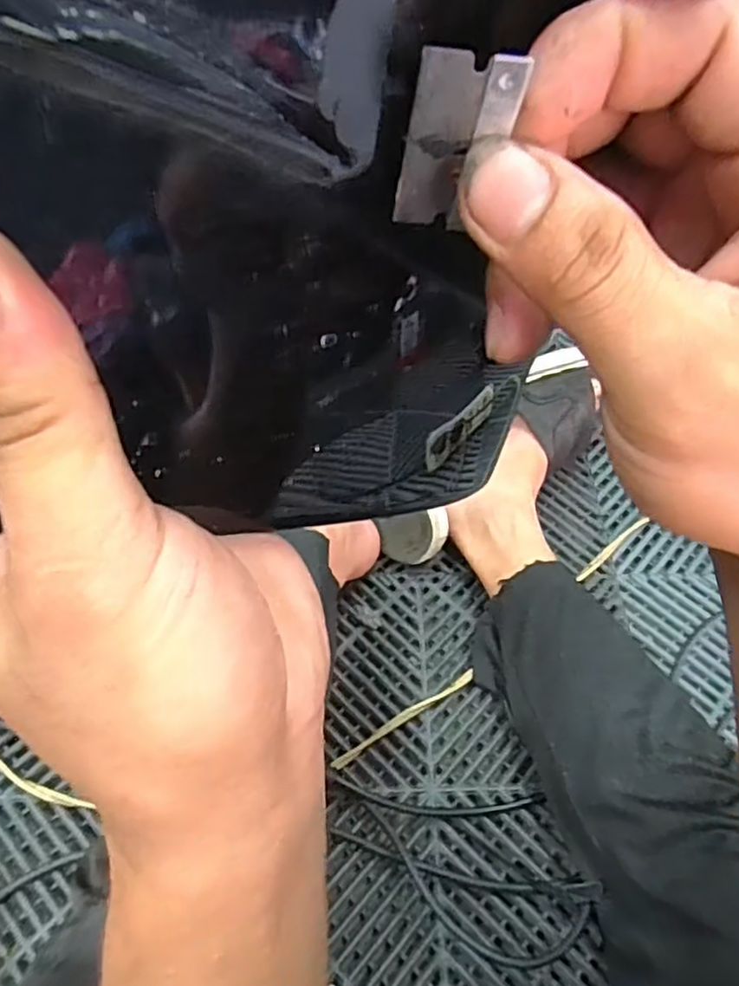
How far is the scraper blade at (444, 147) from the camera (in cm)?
13.4
